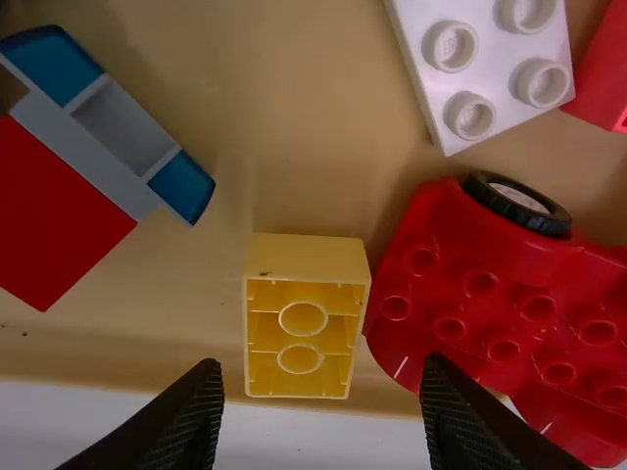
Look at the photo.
Would turning the camera left swing it toward or away from the red vehicle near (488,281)?
away from
Sweeping your eyes left to right across the picture, which one do you see second, the small yellow block near (306,283) or the red vehicle?
the red vehicle
